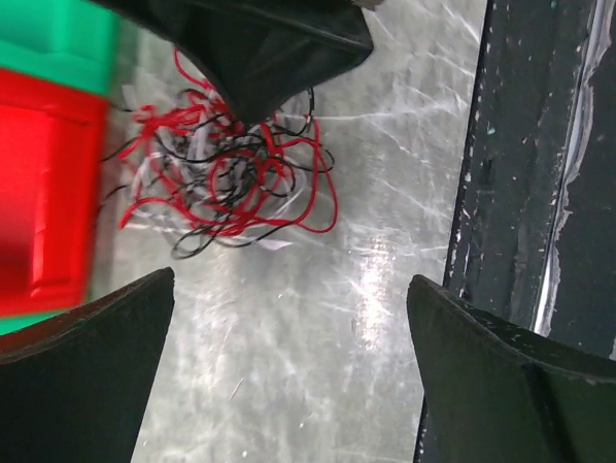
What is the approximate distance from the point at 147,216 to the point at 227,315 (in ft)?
0.268

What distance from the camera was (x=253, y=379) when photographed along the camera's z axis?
270 mm

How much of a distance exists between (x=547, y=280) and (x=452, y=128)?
118mm

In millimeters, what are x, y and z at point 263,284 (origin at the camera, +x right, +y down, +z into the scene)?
(-29, 34, 263)

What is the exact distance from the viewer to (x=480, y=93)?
0.253 m

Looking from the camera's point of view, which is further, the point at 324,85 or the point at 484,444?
the point at 324,85

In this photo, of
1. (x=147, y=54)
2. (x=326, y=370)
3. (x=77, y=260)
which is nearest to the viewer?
(x=77, y=260)

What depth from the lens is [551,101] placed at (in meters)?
0.254

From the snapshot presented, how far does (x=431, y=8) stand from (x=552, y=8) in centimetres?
7.5

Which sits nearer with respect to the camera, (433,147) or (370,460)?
(433,147)

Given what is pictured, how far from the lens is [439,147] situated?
25.6cm

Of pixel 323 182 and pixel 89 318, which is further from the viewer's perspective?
pixel 323 182

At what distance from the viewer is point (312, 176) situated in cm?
25.6

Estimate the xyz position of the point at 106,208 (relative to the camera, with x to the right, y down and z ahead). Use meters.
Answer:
(-0.128, -0.014, 0.255)

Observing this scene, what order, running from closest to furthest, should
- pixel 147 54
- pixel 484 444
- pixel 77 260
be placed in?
pixel 484 444 → pixel 77 260 → pixel 147 54

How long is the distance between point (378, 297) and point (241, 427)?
12.9 cm

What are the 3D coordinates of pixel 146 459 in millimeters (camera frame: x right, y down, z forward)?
(-111, 157, 274)

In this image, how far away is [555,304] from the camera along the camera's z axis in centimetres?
26.4

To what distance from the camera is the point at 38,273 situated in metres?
0.213

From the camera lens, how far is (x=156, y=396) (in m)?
0.269

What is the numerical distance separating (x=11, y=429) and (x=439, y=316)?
0.324 feet

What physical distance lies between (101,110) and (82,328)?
0.553 ft

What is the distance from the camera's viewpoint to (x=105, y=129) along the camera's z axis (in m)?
0.228
